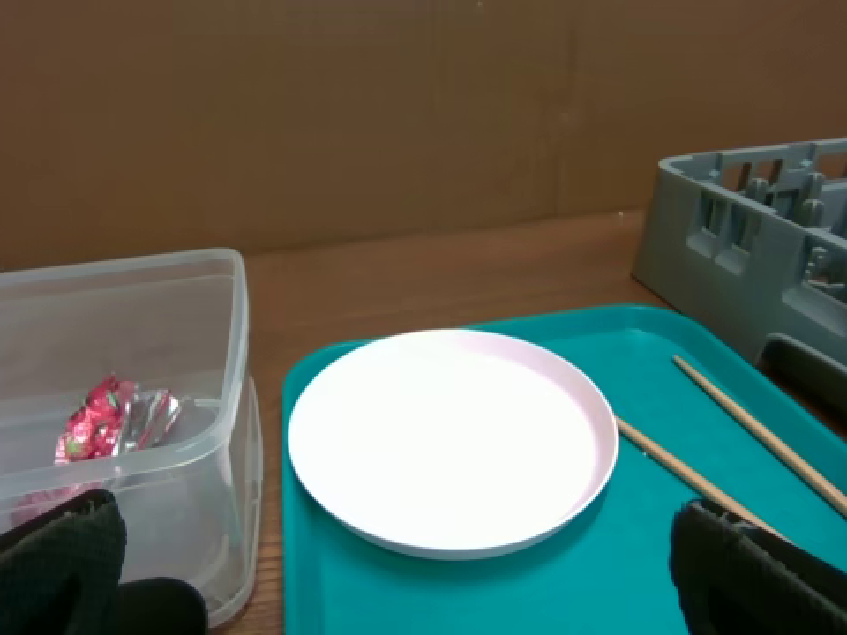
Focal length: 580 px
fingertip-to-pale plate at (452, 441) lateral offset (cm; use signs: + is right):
3.1
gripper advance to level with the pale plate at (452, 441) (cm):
20.1
